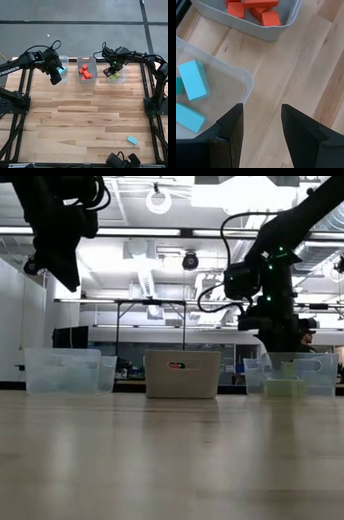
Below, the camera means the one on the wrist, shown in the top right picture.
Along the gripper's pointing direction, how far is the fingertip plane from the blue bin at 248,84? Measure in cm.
17.5 centimeters forward.

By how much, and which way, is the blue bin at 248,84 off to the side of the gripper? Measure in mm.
Close to 19 millimeters to the left.

